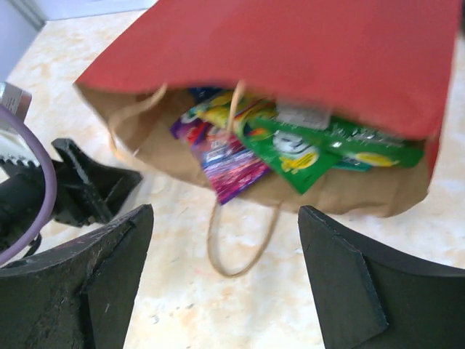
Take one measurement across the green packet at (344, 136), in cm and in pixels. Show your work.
True size ~ 13.5 cm
Opposite edges: (275, 114), (418, 160)
Apparent size = sqrt((418 - 275)**2 + (160 - 114)**2) = 150 px
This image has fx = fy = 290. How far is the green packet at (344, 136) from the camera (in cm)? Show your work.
Distance from the camera = focal length * true size / apparent size = 290 * 13.5 / 150 = 26.1 cm
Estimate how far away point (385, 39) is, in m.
0.220
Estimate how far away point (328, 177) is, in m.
0.310
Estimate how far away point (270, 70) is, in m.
0.222
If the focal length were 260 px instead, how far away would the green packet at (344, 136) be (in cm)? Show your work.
Distance from the camera = focal length * true size / apparent size = 260 * 13.5 / 150 = 23.4 cm
